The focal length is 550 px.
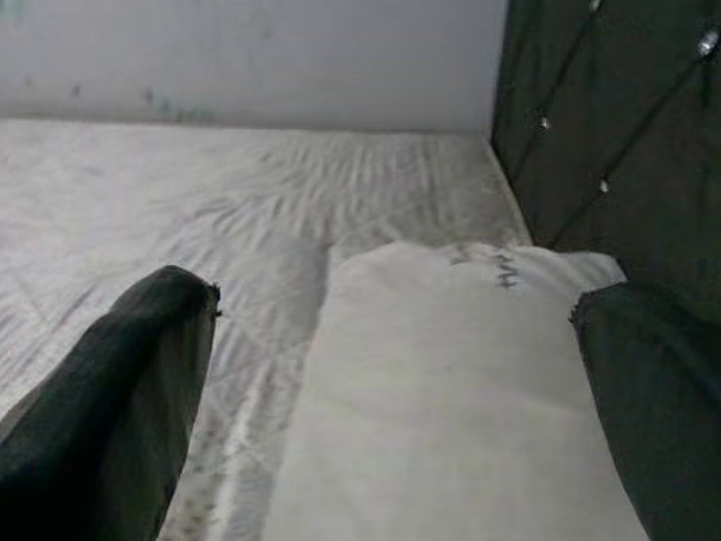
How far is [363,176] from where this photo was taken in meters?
1.048

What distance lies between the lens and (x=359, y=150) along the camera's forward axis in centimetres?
116.8

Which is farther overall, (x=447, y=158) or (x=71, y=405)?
(x=447, y=158)

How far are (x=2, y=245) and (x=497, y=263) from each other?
0.742 metres

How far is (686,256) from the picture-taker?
0.443 meters

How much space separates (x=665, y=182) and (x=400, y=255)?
10.15 inches

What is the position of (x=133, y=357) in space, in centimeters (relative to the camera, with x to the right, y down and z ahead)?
(-2.9, 1.1, 6.9)

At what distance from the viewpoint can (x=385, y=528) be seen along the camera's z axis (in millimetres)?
307

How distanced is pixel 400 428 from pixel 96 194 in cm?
82.8

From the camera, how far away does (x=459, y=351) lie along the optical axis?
1.367 feet

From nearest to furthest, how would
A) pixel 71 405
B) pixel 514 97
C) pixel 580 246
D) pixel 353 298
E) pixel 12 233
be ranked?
pixel 71 405, pixel 353 298, pixel 580 246, pixel 12 233, pixel 514 97

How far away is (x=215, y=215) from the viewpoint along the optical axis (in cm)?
91.4

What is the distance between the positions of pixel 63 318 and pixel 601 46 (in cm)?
72.1

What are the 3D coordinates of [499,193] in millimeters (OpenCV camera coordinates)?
(250, -138, 990)

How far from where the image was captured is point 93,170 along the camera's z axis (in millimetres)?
1071

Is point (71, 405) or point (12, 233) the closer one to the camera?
point (71, 405)

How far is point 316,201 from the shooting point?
966mm

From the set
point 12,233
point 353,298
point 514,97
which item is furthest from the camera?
point 514,97

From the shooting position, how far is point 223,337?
0.659 m

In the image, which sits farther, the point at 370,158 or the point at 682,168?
the point at 370,158

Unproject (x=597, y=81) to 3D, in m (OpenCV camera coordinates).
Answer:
(0.274, -0.218, 0.637)

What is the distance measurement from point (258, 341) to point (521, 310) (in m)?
0.327

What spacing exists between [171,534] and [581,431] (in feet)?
1.098
